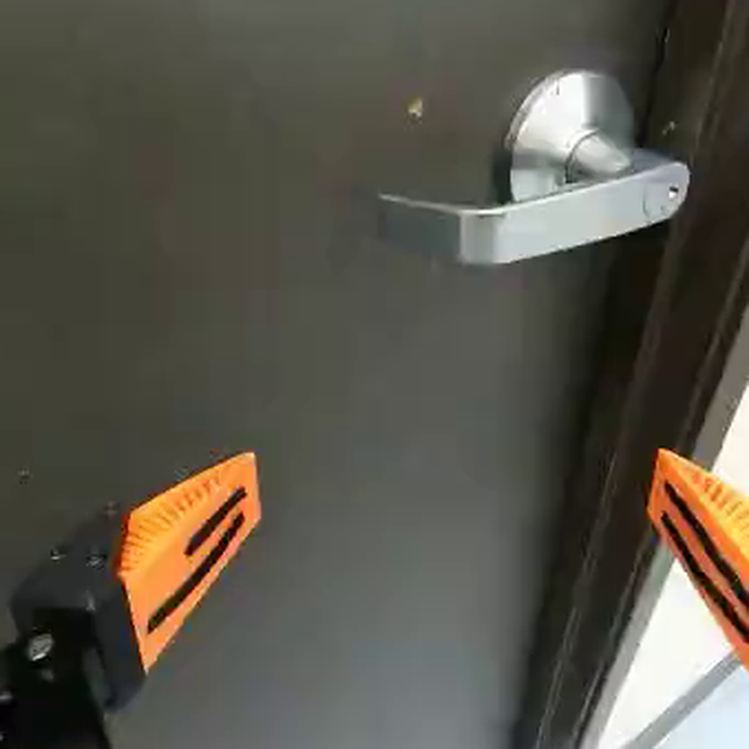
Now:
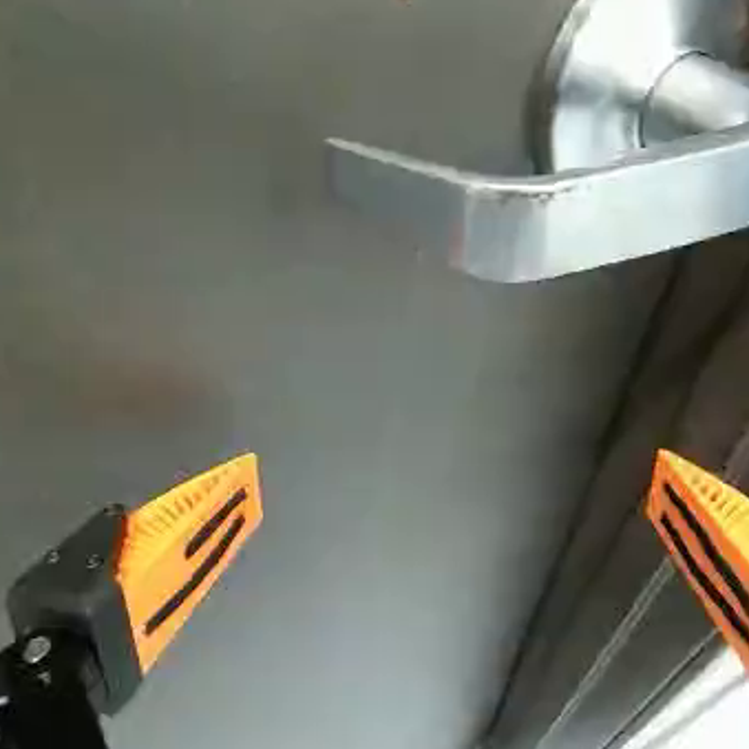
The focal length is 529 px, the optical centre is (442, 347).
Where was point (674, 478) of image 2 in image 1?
on the gripper
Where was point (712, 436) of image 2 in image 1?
[621, 369]
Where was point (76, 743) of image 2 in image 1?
on the gripper
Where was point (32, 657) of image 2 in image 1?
on the gripper
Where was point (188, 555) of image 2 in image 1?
on the gripper
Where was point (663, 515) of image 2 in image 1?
on the gripper
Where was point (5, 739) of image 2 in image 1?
on the gripper
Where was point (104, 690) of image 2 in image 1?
on the gripper
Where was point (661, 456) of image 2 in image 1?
on the gripper
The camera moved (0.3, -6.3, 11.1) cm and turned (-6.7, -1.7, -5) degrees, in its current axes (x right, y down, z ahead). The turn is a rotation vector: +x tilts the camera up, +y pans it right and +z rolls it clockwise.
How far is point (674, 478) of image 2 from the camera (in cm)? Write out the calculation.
Same point in image 1: it moves with the camera, so can't triangulate
Depth ≈ 16.6 cm
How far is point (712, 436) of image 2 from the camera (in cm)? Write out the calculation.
Same point in image 1: (621, 369)
Lens distortion: small
Corrected for the turn = (621, 369) rotated by (6.7, 1.7, 5) degrees = (639, 323)
Parallax in y = 323 − 436 = -113 px
Pixels from centre = 323 − 347 = -24 px
Depth = (focal length × move down − pixels from centre × move ahead) ÷ parallax = (529 × (-6.3) − (-24) × 11.1) ÷ (-113) = (-3332.7 − (-266.4)) ÷ (-113) = -3066.3 ÷ (-113) = 27.1 cm
